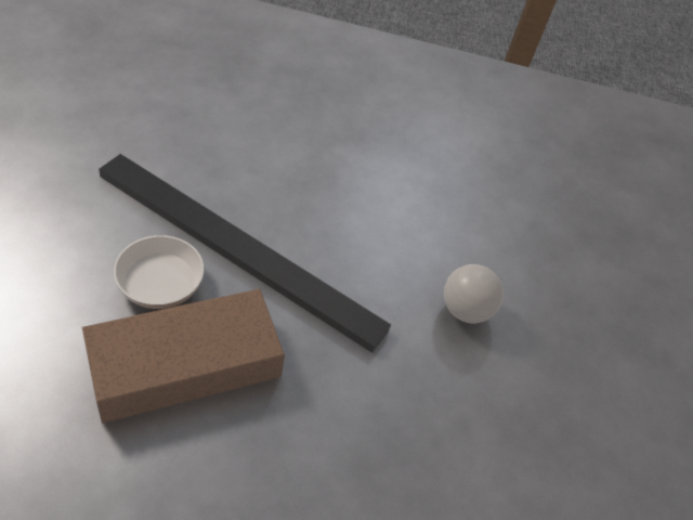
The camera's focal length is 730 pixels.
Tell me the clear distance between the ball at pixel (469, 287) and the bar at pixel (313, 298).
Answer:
4.4 centimetres
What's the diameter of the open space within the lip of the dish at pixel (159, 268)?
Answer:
5.8 centimetres
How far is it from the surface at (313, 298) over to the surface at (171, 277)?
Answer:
10.2 centimetres
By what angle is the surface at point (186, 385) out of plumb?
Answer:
1 degree
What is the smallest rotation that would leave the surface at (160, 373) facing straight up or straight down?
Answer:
0 degrees
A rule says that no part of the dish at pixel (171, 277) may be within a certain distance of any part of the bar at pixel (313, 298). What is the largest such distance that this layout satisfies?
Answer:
1.8 centimetres
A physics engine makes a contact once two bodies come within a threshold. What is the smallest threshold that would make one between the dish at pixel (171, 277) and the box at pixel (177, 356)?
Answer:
1.2 centimetres
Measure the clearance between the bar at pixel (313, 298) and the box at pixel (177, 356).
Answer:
2.3 centimetres
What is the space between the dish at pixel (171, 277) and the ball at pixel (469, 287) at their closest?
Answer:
17.2 centimetres
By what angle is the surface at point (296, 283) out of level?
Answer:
0 degrees
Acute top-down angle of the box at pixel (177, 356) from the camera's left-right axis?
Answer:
21 degrees
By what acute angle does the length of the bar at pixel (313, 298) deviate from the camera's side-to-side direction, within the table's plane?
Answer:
34 degrees
